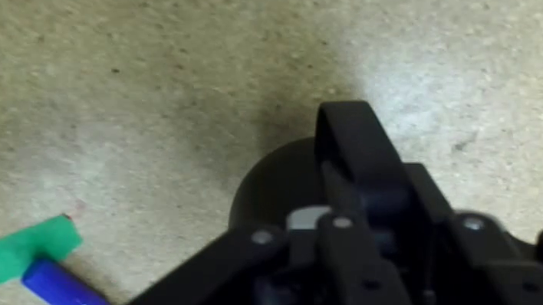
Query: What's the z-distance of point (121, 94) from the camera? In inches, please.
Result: 9.4 inches
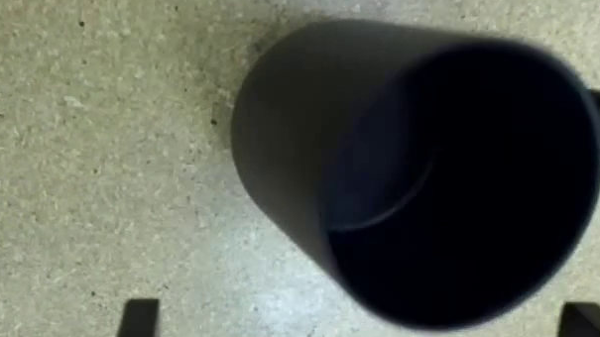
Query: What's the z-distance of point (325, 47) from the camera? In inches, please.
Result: 9.4 inches
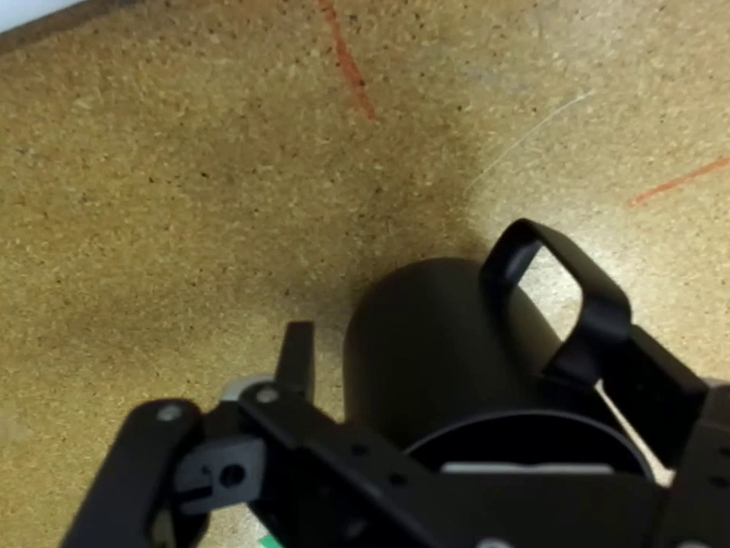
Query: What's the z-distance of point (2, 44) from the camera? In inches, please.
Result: 7.0 inches
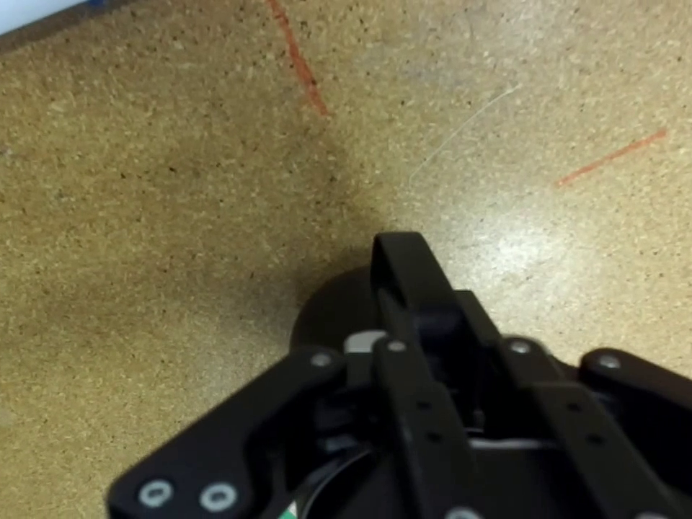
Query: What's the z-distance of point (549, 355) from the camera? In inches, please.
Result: 5.0 inches
